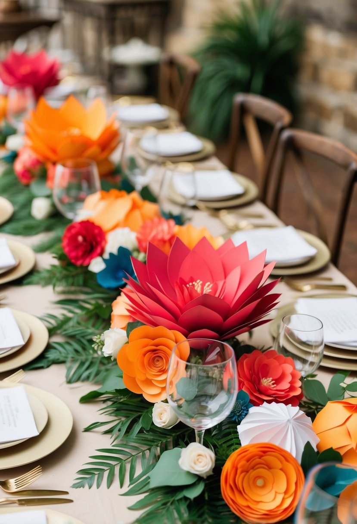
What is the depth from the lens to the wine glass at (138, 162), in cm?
159.8
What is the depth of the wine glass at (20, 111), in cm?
201.2
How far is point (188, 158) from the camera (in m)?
2.10
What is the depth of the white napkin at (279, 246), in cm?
140.6
